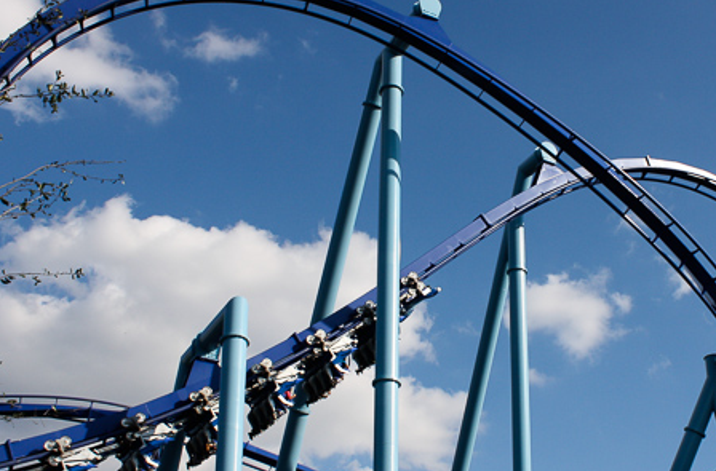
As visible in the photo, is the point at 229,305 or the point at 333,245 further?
the point at 333,245

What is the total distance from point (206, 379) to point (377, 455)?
3181 mm

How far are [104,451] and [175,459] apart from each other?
1.06 m

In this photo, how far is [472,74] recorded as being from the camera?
12.7 metres

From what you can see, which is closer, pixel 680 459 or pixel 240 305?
pixel 240 305

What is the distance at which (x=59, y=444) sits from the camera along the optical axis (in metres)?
10.4

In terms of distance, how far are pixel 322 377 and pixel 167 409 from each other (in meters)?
2.07

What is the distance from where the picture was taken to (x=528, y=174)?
14735 millimetres

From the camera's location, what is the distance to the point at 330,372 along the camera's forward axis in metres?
11.8

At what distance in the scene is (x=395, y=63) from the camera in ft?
40.8

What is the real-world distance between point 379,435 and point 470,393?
420 centimetres

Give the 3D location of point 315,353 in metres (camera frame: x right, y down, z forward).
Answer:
(-0.56, 1.59, 11.81)

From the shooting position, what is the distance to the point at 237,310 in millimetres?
10070

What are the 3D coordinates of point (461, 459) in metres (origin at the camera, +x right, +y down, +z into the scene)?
(1.50, 3.27, 12.67)

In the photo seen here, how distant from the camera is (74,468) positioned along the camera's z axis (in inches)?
413

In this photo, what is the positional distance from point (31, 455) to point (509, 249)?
24.6 feet

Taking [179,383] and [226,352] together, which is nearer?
[226,352]

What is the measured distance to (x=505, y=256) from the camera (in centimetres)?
1436

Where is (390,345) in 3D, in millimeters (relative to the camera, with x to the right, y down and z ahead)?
(368, 1232, 9802)

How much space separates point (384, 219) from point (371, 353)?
226cm

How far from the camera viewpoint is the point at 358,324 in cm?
1217
